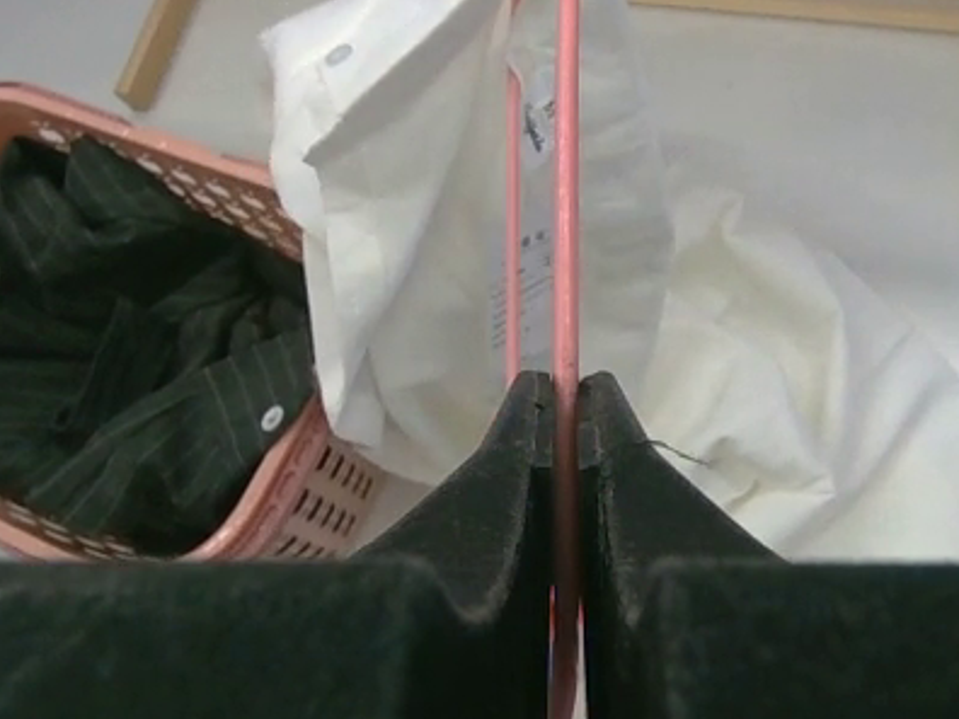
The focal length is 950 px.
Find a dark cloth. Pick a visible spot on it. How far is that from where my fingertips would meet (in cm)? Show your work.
Where the fingertips would meet: at (568, 389), depth ≈ 15.0 cm
Dark cloth: at (119, 337), depth ≈ 47.8 cm
Ahead = object depth - fingertip depth = 47.8 - 15.0 = 32.8 cm
Right of the fingertips ≈ -22.9 cm
Down from the fingertips ≈ 0.9 cm
Distance = sqrt(ahead^2 + right^2 + down^2) = sqrt(32.8^2 + (-22.9)^2 + 0.9^2) = 40.0 cm
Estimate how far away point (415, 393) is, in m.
0.360
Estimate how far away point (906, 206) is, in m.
0.581
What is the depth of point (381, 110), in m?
0.312
